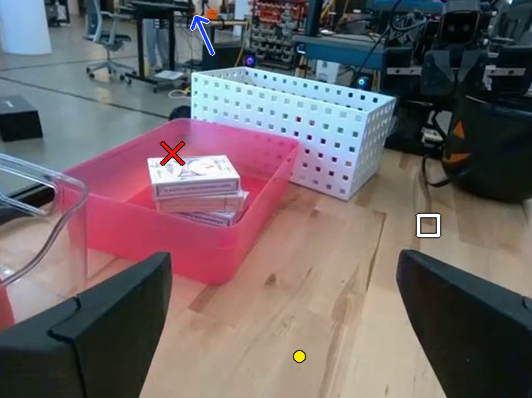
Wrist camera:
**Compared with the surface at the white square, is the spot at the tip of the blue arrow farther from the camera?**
yes

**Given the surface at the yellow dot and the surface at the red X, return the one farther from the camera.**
the surface at the red X

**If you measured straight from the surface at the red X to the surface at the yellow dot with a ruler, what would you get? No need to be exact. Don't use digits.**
three hundred sixty millimetres

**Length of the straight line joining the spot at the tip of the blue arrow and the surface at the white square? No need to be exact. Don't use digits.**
four thousand nine hundred sixty-seven millimetres

